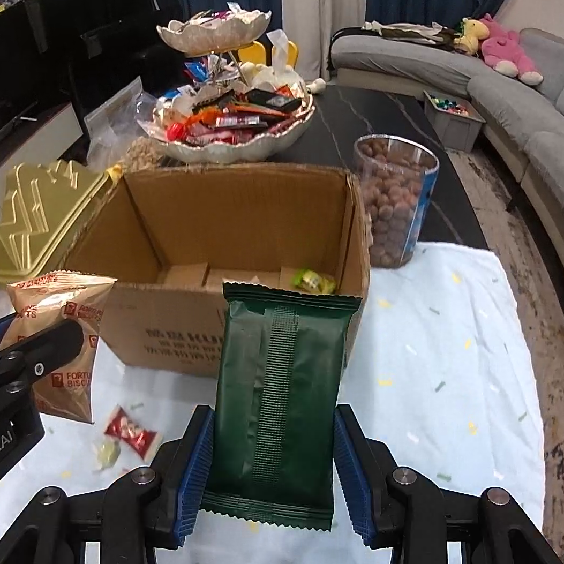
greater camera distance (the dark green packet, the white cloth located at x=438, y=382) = The white cloth.
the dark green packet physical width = 42 mm.
